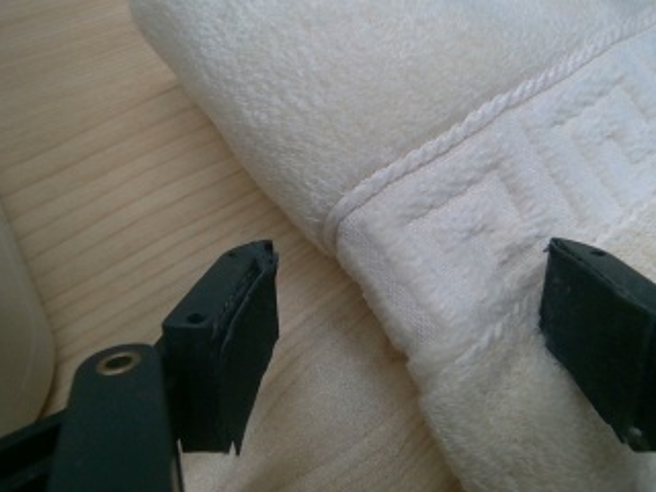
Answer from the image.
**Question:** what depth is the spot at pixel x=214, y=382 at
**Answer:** Depth: 6.8 centimetres.

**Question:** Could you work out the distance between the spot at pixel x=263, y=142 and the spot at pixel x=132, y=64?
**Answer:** About 10.6 centimetres apart.

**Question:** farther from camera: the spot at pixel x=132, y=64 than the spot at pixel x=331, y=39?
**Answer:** Yes

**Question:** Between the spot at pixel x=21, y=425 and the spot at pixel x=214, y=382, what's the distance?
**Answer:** Roughly 7.1 centimetres.

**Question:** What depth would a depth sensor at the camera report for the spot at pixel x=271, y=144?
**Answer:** The camera is 11.3 centimetres from the spot at pixel x=271, y=144.

